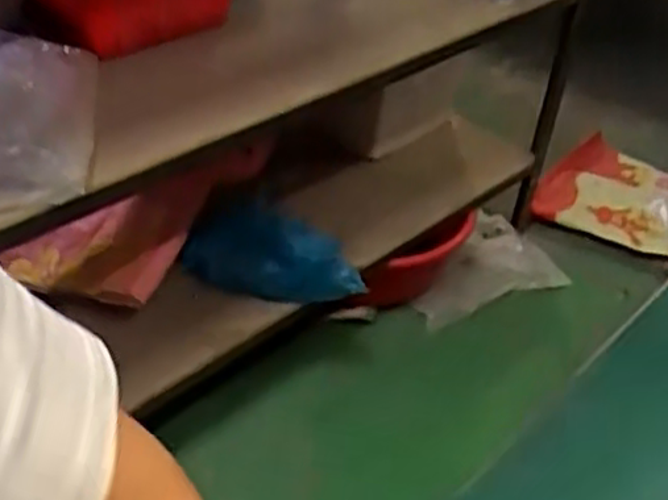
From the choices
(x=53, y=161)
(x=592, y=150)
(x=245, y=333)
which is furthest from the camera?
(x=592, y=150)

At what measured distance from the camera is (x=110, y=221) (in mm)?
1245

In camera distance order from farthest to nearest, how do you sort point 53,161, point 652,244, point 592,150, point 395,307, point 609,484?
point 592,150, point 652,244, point 395,307, point 53,161, point 609,484

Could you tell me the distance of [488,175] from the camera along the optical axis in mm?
1695

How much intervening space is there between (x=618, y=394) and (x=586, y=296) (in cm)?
118.2

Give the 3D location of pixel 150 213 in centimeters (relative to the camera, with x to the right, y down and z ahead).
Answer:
(-26.9, -5.3, 121.4)

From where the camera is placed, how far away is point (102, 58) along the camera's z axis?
1121 millimetres

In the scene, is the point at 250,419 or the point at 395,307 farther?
the point at 395,307

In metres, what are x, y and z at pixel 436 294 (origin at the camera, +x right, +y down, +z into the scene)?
(0.207, 0.090, 1.716)

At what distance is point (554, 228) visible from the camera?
5.986ft

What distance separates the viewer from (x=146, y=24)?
1.08 meters

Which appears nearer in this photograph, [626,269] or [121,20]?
[121,20]

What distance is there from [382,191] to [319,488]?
1.800 feet

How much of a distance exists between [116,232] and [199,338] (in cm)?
22.4

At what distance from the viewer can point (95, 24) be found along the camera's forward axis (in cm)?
109.6

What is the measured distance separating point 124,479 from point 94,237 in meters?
0.96

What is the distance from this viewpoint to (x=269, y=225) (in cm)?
135.9

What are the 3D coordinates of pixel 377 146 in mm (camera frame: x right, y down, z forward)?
(87, -208, 1700)

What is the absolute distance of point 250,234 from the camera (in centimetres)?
135.4

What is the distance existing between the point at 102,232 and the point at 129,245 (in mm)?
89

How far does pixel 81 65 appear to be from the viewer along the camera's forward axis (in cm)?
109.9

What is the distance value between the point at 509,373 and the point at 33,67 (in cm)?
101.8

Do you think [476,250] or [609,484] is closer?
[609,484]
